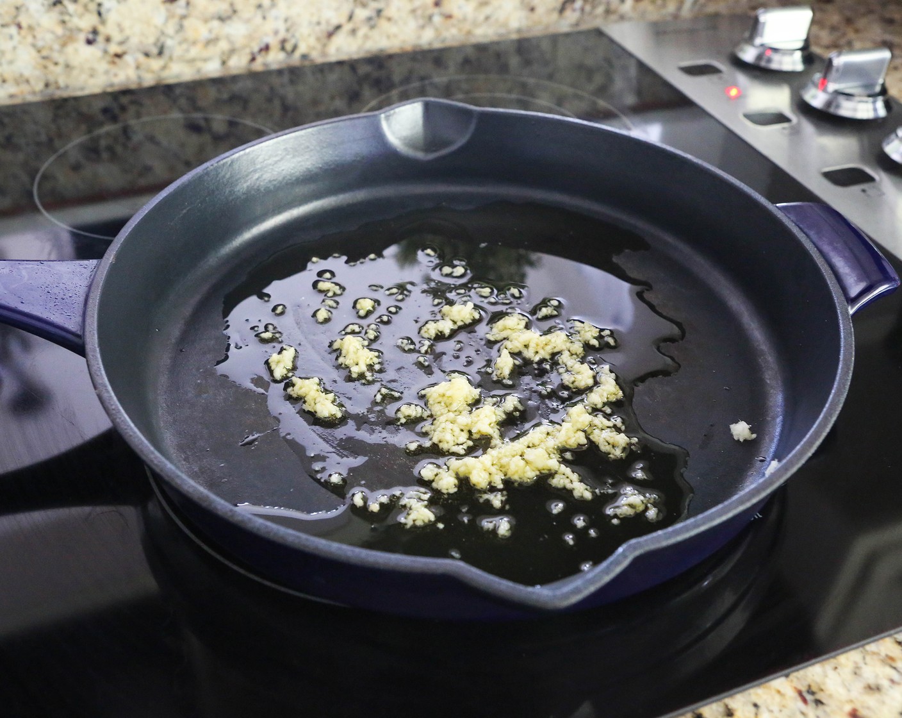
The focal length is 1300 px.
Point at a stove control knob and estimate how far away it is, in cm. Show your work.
Position in the image: (851, 85)
Endpoints: (804, 100), (886, 72)
Size in pixels = sqrt((886 - 804)**2 + (100 - 72)**2) = 87 px
Physical size ~ 4.8 cm
Distance = focal length * physical size / size in pixels = 1300 * 4.8 / 87 = 71.7 cm
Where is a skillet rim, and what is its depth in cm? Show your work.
Position in the image: (464, 570)
Endpoints: (95, 386), (831, 424)
Size in pixels = sqrt((831 - 95)**2 + (424 - 386)**2) = 737 px
Physical size ~ 24.8 cm
Distance = focal length * physical size / size in pixels = 1300 * 24.8 / 737 = 43.7 cm
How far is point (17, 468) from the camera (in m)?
0.52
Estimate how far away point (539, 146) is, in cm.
64.1
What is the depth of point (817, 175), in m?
0.68
